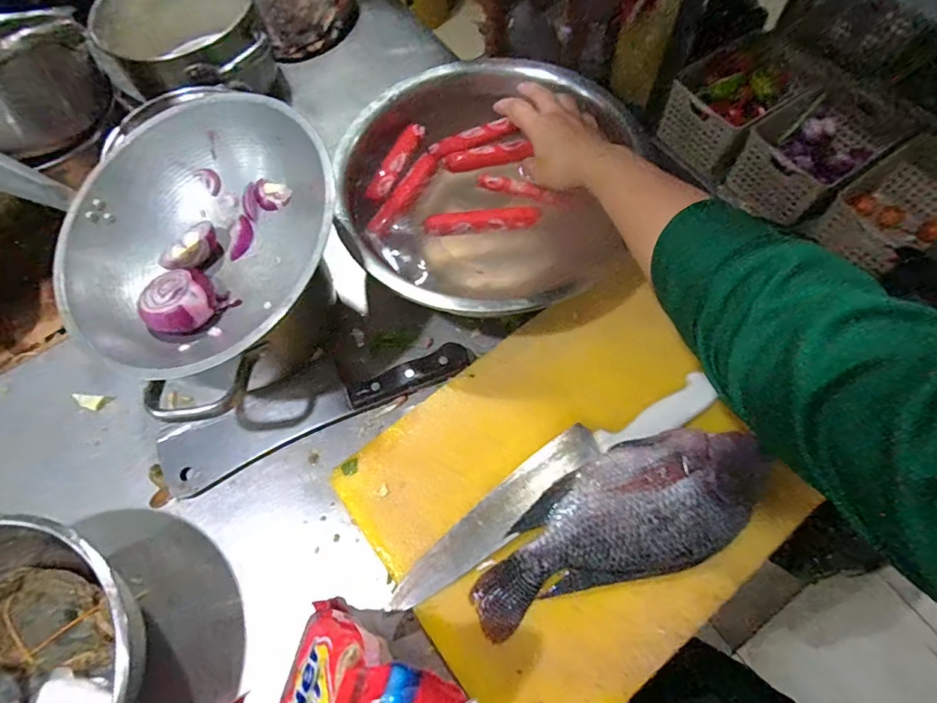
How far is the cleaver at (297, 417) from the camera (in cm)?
50.3
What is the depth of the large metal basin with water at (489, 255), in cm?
51.7
